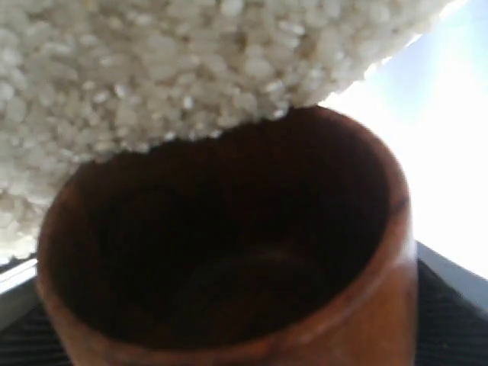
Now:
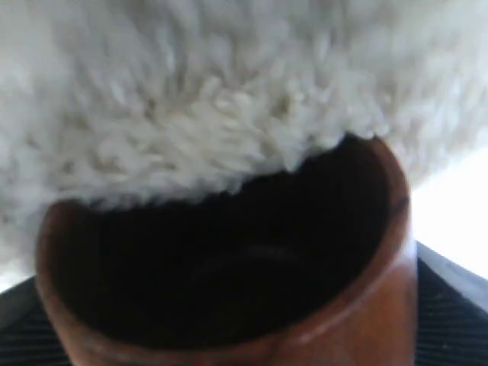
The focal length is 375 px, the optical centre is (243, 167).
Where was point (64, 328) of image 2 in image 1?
on the gripper
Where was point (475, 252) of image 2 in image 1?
[435, 170]
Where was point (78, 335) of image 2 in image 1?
on the gripper
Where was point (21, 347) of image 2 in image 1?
on the gripper
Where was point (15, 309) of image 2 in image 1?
on the gripper
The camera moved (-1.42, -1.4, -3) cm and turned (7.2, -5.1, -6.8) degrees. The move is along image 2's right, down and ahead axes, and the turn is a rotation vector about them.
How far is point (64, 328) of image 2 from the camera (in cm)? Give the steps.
In image 1: it moves with the camera, so can't triangulate
Depth by eye: about 6.5 cm
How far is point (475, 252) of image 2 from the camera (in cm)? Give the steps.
In image 1: (435, 170)
Lens distortion: small
Corrected for the turn = (435, 170) rotated by (-7.2, 5.1, 6.8) degrees = (477, 245)
Shift in y = 245 - 252 = -7 px, too small to triangulate
Depth by eye: about 48.4 cm
